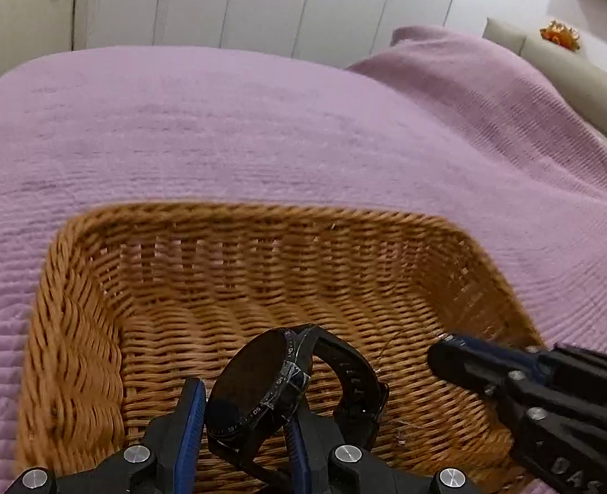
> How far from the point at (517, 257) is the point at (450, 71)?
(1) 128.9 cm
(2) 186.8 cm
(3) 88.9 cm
3
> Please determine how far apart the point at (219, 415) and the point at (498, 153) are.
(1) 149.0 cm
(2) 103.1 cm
2
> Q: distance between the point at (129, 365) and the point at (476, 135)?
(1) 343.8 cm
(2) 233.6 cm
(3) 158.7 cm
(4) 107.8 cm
4
